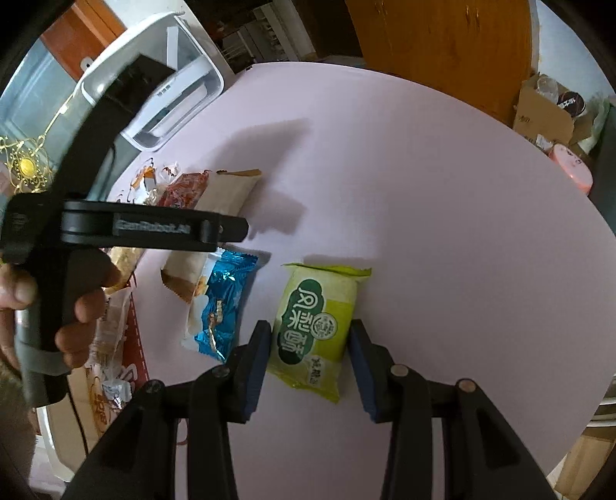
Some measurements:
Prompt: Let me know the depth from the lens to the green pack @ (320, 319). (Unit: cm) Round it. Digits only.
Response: 11

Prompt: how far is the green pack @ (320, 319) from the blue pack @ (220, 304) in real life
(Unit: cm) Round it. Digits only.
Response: 7

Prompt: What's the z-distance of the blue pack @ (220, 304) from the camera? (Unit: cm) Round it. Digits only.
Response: 14

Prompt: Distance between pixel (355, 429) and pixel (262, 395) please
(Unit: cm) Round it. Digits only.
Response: 6

